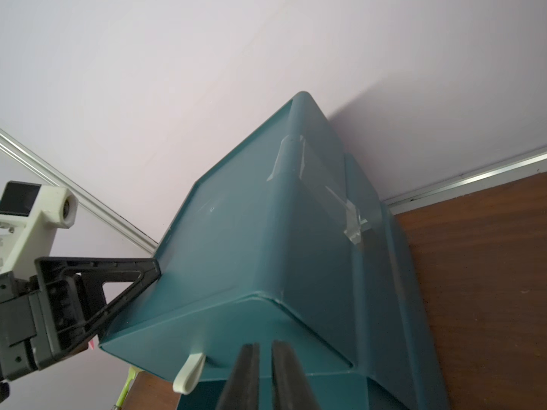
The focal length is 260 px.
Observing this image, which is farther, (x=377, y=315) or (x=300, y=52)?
(x=300, y=52)

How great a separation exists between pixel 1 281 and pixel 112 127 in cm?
40.7

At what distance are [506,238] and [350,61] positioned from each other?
0.236m

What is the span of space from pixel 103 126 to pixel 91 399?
1.897 feet

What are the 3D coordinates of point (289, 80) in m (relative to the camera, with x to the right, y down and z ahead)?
(0.019, -0.151, 0.343)

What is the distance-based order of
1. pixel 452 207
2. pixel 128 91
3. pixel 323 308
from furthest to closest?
pixel 128 91 > pixel 452 207 > pixel 323 308

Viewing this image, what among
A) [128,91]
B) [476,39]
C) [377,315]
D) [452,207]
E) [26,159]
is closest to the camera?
[377,315]

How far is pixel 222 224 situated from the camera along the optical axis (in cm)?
18.2

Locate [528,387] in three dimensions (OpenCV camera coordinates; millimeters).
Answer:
(183, 124, 199)

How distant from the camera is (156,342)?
161mm

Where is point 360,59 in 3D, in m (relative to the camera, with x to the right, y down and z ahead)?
(0.098, -0.156, 0.309)

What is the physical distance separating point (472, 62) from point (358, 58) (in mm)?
111

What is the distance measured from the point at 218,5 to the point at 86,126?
1.284ft

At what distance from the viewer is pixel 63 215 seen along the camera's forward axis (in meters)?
0.229

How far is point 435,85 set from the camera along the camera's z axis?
1.017 feet

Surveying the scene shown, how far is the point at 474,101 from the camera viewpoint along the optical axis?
1.021 feet

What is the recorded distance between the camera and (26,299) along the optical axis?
16.0 centimetres

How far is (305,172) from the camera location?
17.4 centimetres

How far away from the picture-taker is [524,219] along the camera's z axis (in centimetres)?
27.3

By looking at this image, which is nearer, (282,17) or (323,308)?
(323,308)

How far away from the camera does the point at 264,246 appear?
0.122m

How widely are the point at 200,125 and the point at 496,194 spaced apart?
407 millimetres

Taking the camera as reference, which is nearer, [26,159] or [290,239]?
[290,239]
